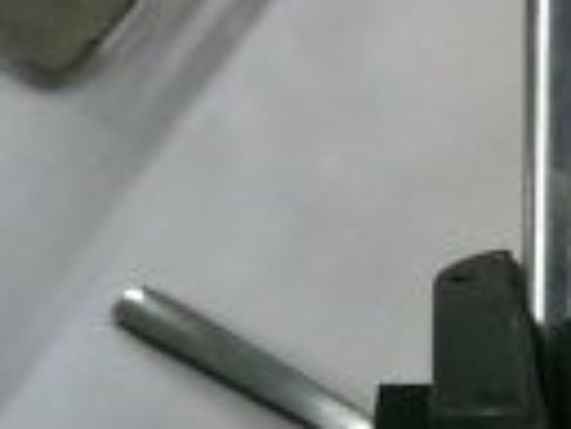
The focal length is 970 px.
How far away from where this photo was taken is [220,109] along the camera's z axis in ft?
0.682

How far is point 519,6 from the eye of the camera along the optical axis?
0.667ft

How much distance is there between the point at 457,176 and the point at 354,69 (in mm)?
33

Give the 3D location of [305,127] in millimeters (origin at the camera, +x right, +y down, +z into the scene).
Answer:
(5, -18, 202)

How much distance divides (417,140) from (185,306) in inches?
2.21

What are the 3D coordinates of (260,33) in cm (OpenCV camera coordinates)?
(-0.4, -3.8, 21.3)

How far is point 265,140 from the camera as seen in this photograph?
20.3 cm

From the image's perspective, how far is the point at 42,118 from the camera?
0.706 feet

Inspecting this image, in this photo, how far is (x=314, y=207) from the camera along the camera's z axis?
19.5 cm

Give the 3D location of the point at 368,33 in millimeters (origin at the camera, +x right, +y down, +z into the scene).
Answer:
(18, -38, 208)

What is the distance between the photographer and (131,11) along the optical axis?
0.220 metres

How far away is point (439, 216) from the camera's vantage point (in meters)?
0.189

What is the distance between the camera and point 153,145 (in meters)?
0.208

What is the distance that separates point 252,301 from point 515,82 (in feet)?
0.228

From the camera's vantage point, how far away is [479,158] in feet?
0.631
